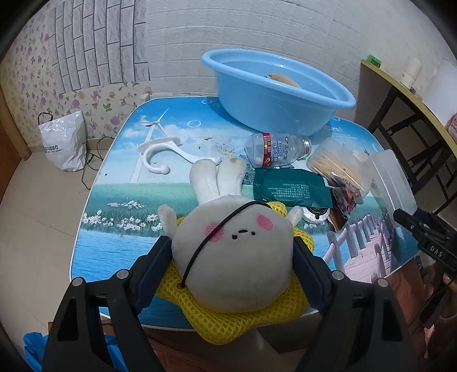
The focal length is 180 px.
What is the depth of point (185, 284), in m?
0.09
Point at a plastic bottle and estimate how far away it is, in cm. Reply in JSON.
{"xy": [265, 149], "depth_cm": 18.4}
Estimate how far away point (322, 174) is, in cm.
19.3
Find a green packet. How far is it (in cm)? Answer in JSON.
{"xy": [291, 186], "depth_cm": 17.4}
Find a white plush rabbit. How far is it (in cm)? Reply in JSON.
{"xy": [242, 270], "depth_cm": 8.0}
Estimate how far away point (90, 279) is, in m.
0.11
